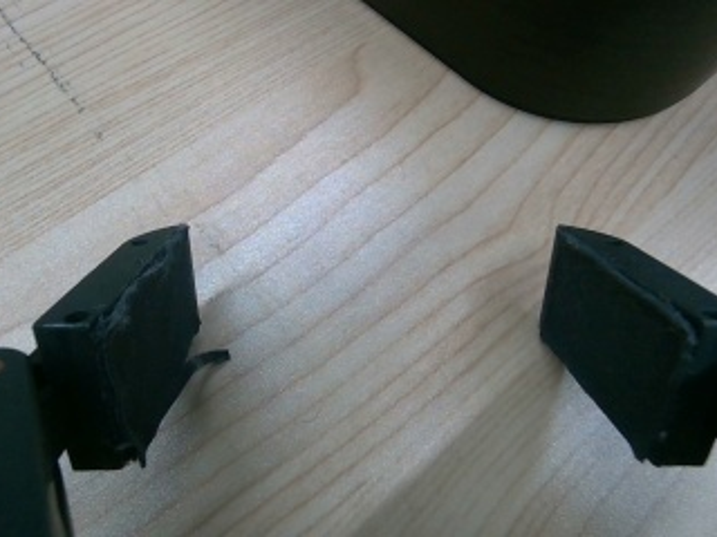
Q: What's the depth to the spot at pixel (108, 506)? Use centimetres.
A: The camera is 8.4 centimetres from the spot at pixel (108, 506).
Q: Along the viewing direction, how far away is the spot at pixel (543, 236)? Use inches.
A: 4.5 inches from the camera.
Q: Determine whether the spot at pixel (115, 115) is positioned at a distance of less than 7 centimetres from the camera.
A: Nope.
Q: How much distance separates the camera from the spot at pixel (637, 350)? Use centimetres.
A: Estimated at 6.9 centimetres.
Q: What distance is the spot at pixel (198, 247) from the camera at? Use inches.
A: About 4.2 inches from the camera.
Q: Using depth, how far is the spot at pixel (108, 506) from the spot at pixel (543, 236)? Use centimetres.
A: I get 10.4 centimetres.
